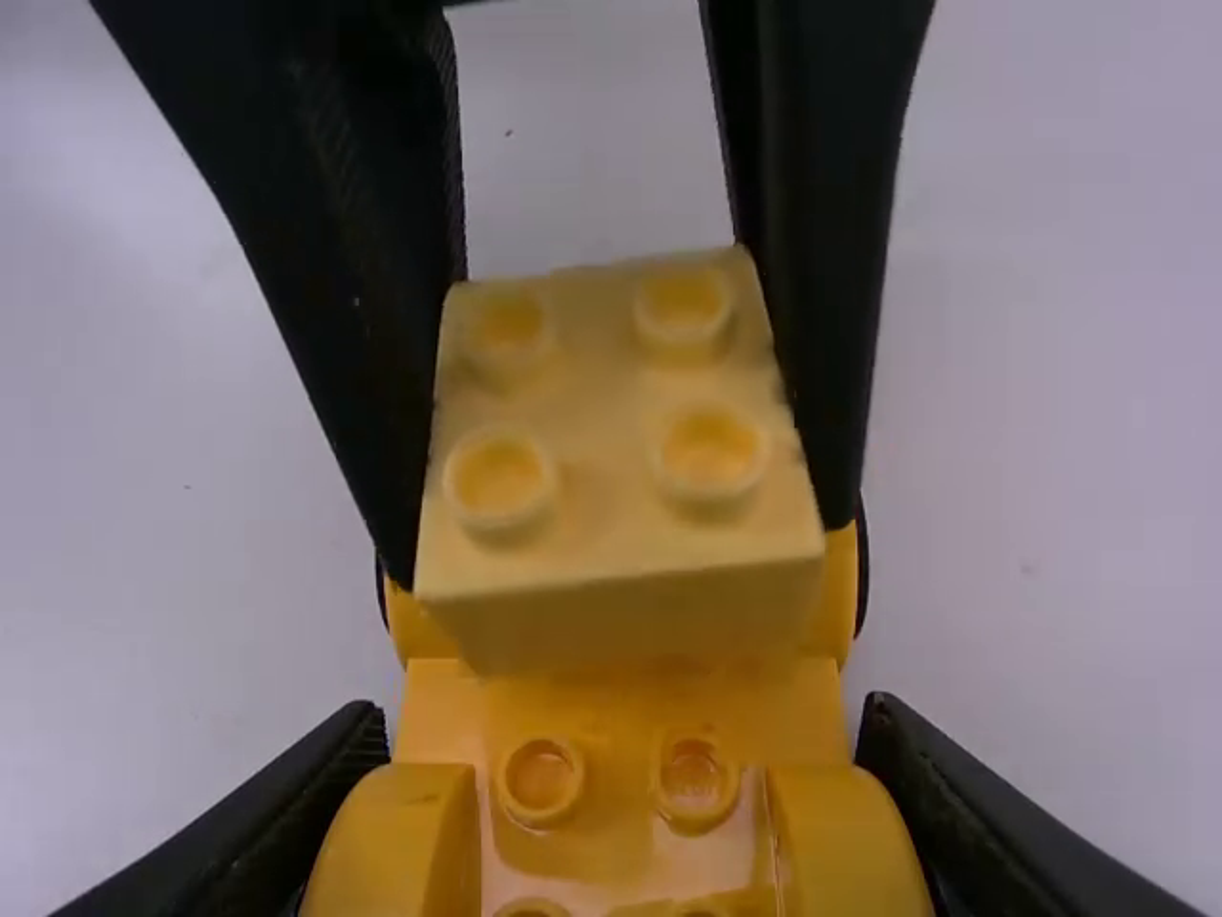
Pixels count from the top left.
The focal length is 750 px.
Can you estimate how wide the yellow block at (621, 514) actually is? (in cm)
3.3 cm
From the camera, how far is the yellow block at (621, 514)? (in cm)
6.4 cm
